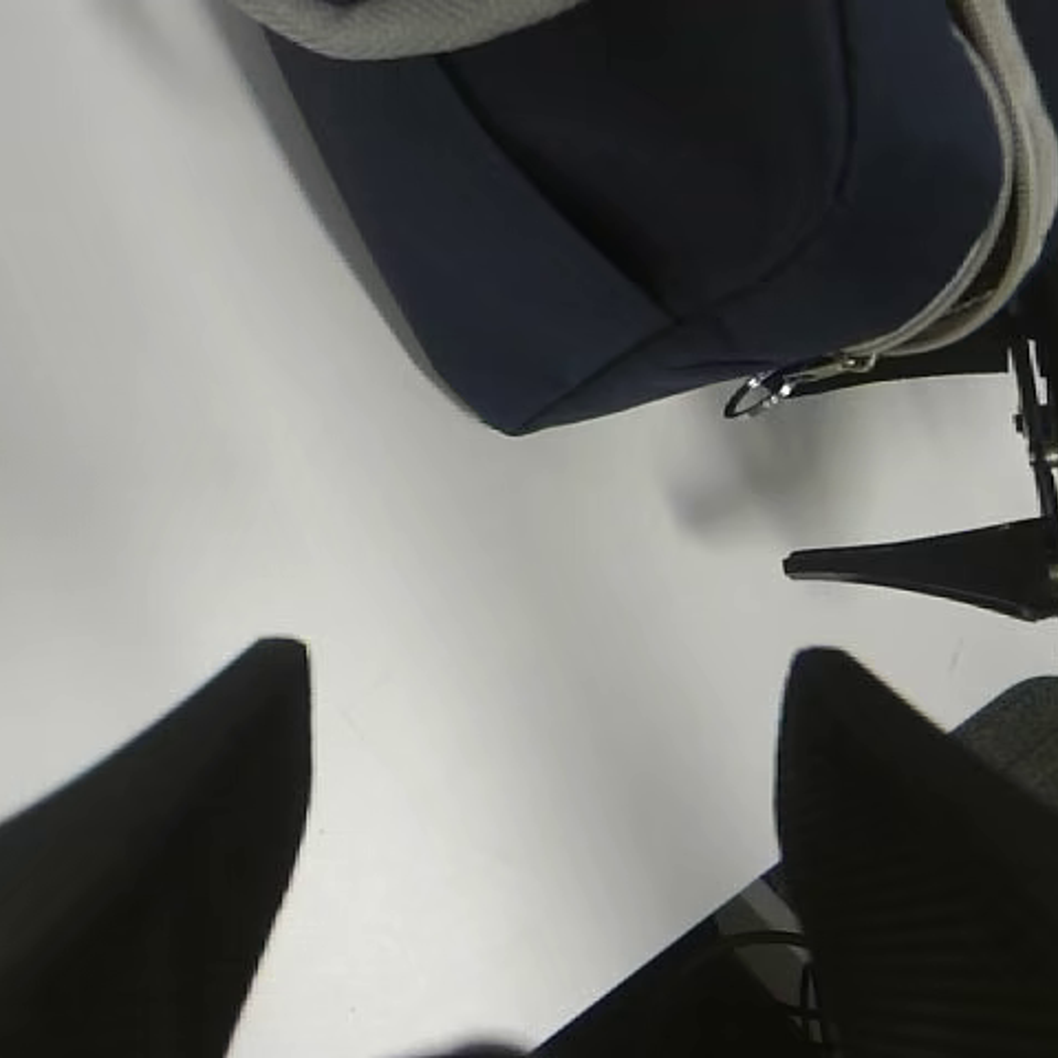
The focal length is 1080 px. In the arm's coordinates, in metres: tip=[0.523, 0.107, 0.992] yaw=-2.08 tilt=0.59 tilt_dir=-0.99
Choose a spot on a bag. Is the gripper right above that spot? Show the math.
Bag: at (651, 199)
Spot straight below the gripper: (338, 708)
Error right in the picture ~ 0.042 m
Error up in the picture ~ 0.107 m
Picture right, in the arm's axes = (cos(yaw), sin(yaw)) = (cos(-2.08), sin(-2.08)) = (-0.487, -0.873)
Picture up, in the arm's axes = (-sin(yaw), cos(yaw)) = (0.873, -0.487)
Move = error right * picture right + error up * picture up = 0.042 * (-0.487, -0.873) + 0.107 * (0.873, -0.487) = (0.073, -0.089) m
Goal = tip + move = (0.523, 0.107) + (0.073, -0.089) = (0.596, 0.018) m
Distance to move = sqrt(0.073**2 + (-0.089)**2) = 0.115 m
Lined up (within 0.02 m)? 0.115 >= 0.02, so no
